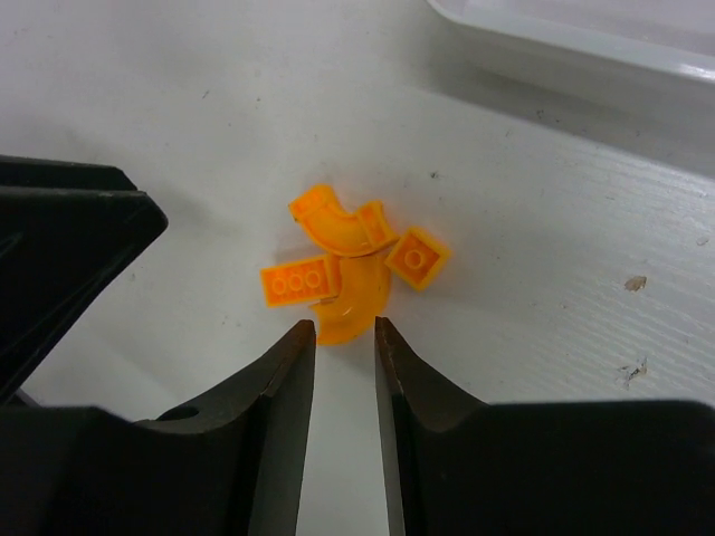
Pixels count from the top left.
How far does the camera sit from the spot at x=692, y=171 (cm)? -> The camera is separated from the spot at x=692, y=171 by 12 cm.
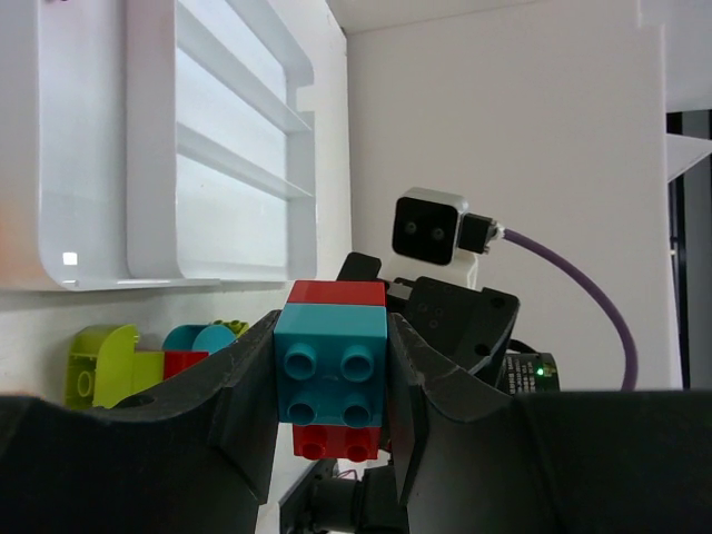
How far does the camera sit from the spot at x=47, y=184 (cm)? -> The camera is separated from the spot at x=47, y=184 by 22 cm.
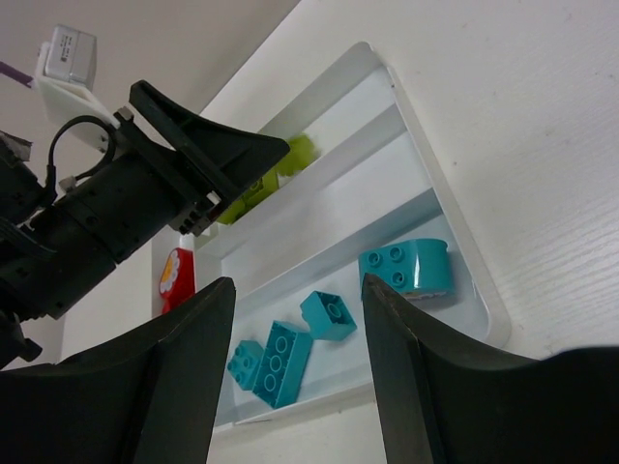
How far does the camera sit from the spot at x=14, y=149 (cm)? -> The camera is separated from the spot at x=14, y=149 by 21 cm.
